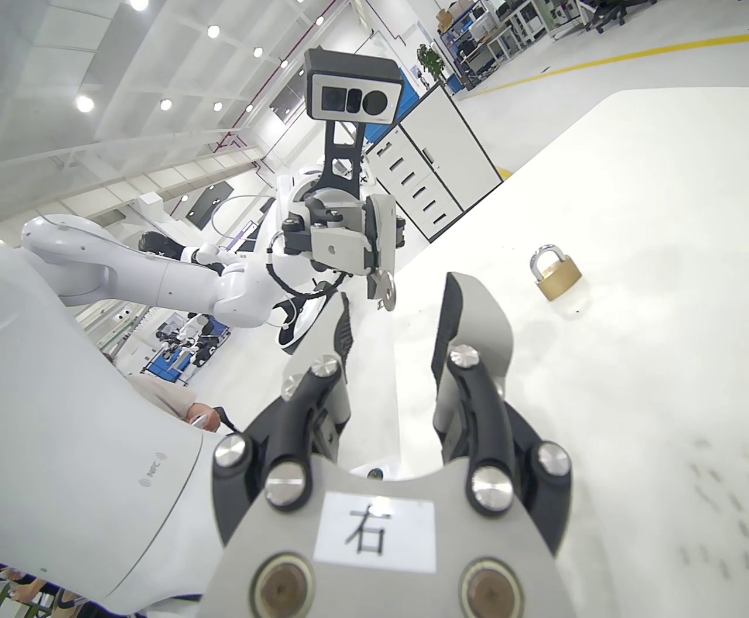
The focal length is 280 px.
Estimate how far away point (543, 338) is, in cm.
29.1
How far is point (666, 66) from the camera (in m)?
1.632
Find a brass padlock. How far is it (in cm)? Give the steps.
Position in the image: (563, 273)
Endpoints: (536, 282), (569, 257)
Size in the image = √((569 − 536)² + (282 − 257)²) = 41 px
Physical size ≈ 4.2 cm
Distance = focal length × physical size ÷ size in the image = 280 × 4.2 ÷ 41 = 28.7 cm
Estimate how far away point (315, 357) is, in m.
0.091
